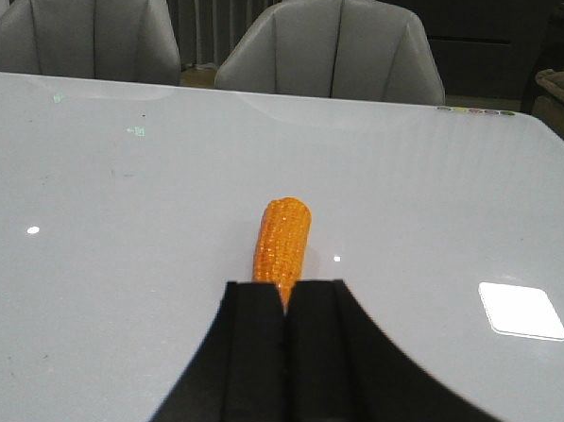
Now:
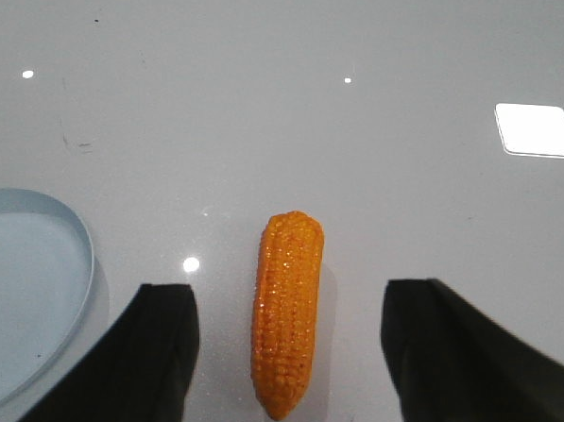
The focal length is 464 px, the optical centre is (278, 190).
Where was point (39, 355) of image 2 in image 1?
[82, 279]
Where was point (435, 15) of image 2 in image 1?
[397, 127]
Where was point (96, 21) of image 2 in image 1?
[143, 116]
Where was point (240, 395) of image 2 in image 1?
hidden
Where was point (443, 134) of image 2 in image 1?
[403, 184]
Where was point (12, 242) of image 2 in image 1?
[67, 220]
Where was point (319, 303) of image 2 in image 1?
[306, 264]
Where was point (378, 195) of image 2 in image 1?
[353, 212]
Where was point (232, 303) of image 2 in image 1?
[238, 261]
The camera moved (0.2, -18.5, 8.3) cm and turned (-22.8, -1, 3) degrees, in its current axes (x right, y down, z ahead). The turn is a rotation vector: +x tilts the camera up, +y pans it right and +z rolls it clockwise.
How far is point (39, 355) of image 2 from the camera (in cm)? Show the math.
In image 1: (82, 279)
Lens distortion: small
With the camera's turn undone = (82, 279) rotated by (22.8, 1, -3) degrees = (92, 102)
Disparity in y = 102 - 355 = -253 px
Pixels from centre = 102 - 190 = -88 px
Depth = (focal length * move down - pixels from centre * move ahead) / disparity = (464 * (-18.5) - (-88) * 8.3) / (-253) = (-8584 - (-730.4)) / (-253) = -7853.6 / (-253) = 31.0 cm
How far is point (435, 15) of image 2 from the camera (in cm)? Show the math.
In image 1: (397, 127)
Lens distortion: small
With the camera's turn undone = (397, 127) rotated by (22.8, 1, -3) degrees = (415, -92)
Disparity in y = -92 - 15 = -107 px
Pixels from centre = -92 - 190 = -282 px
Depth = (focal length * move down - pixels from centre * move ahead) / disparity = (464 * (-18.5) - (-282) * 8.3) / (-107) = (-8584 - (-2340.6)) / (-107) = -6243.4 / (-107) = 58.3 cm
